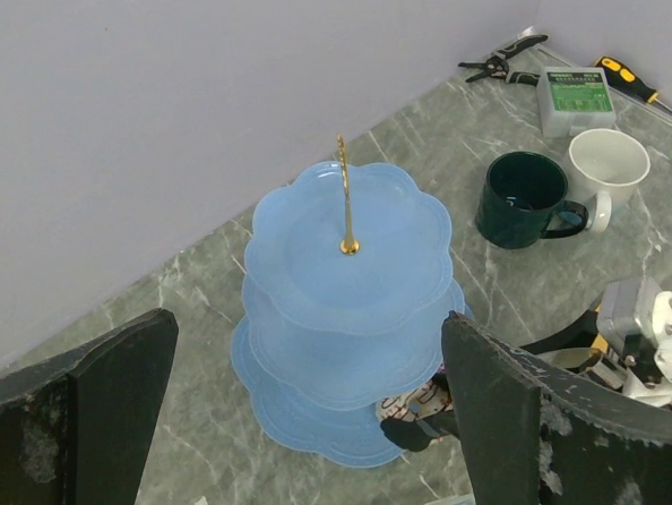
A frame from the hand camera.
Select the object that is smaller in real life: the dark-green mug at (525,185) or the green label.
green label
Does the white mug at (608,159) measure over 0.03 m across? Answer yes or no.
yes
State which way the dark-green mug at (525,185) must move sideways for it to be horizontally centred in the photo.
left
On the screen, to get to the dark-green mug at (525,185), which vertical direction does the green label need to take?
down
